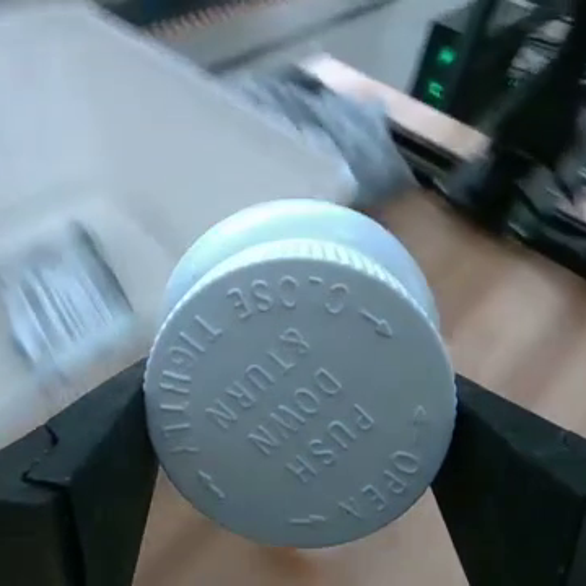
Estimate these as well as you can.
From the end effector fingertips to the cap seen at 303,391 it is 26 mm.
